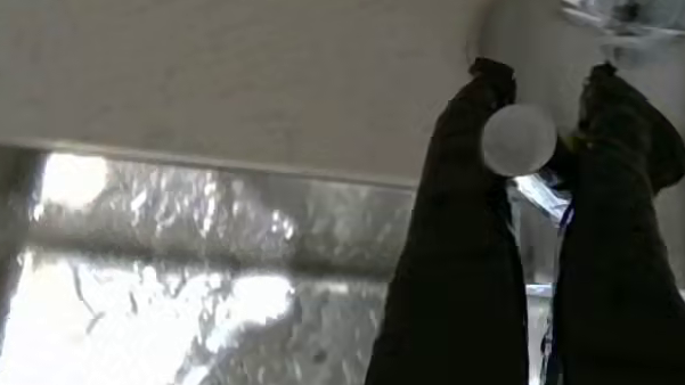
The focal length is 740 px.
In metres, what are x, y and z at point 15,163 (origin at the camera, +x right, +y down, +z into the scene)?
(-0.102, -0.010, 0.255)

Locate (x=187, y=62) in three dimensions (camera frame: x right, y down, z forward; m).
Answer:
(-0.044, -0.040, 0.232)

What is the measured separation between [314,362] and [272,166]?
0.216 metres

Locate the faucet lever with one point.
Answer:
(520,139)

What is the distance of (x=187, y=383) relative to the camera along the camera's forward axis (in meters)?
0.422

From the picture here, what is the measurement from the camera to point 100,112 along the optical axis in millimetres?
231

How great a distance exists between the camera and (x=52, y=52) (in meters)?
0.234

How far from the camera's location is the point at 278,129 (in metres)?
0.228

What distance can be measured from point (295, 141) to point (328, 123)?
11mm

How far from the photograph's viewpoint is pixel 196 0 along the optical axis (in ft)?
0.767

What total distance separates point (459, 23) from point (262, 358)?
25.3 cm

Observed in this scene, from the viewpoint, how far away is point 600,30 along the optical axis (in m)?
0.155

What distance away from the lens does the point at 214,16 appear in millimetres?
233

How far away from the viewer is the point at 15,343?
425 mm
